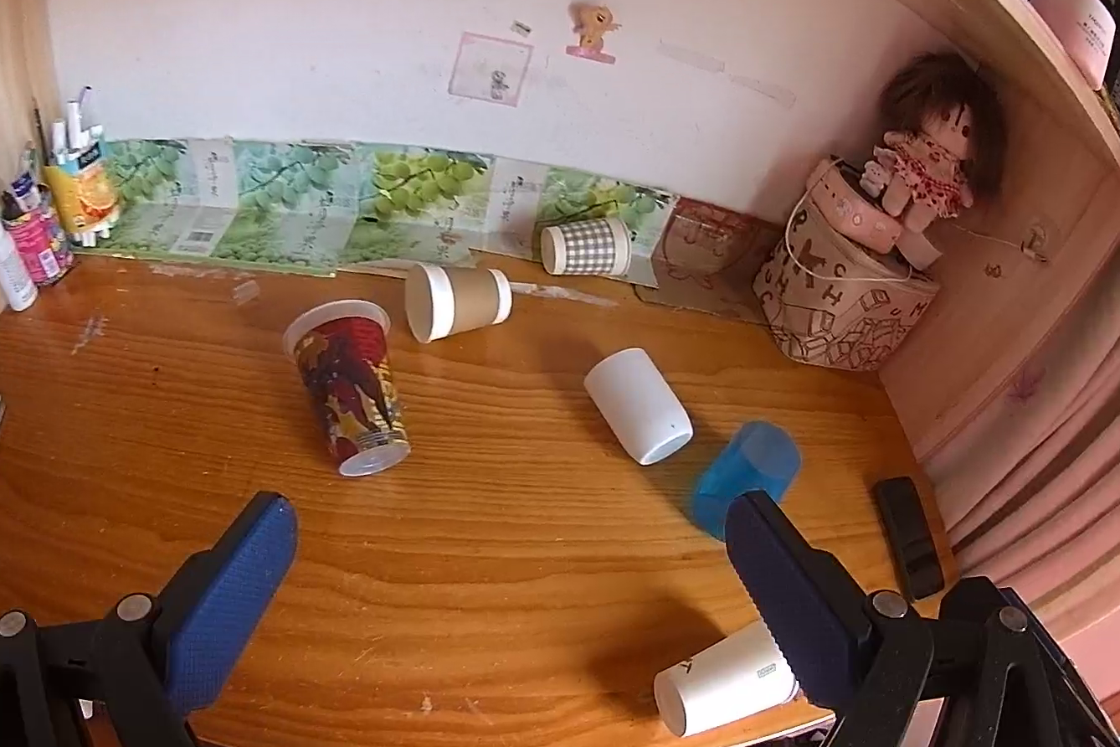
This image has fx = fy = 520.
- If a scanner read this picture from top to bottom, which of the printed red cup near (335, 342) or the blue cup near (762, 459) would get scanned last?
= the blue cup
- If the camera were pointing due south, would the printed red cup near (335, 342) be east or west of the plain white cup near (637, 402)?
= east
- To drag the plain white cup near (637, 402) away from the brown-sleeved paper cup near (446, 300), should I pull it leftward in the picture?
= no
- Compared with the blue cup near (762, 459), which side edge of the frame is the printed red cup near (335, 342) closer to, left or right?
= left
